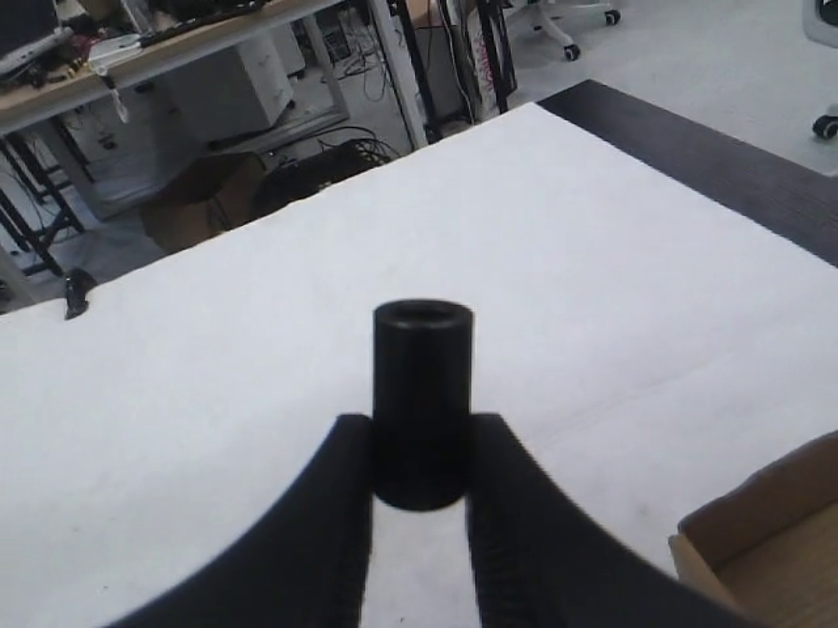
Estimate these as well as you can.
the short black sleeve breadth (millimeters): 16
the box depth value (millimeters): 280
est. length of the short black sleeve (millimeters): 36
the short black sleeve distance from lens (millimeters): 104
the box @ (773, 537) → the short black sleeve @ (422, 380) length (millimeters): 251
